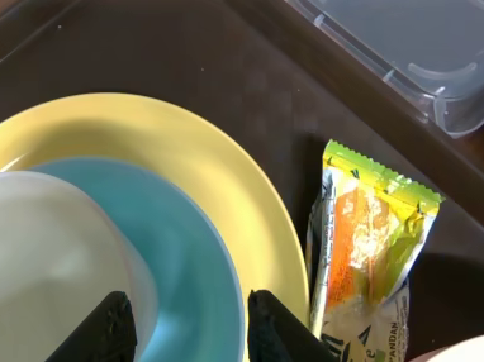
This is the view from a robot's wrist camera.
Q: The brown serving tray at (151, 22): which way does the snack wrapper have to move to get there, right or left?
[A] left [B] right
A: [A]
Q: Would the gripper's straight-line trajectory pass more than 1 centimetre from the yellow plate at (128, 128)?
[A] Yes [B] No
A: [A]
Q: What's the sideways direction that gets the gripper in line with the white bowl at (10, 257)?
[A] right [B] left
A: [B]
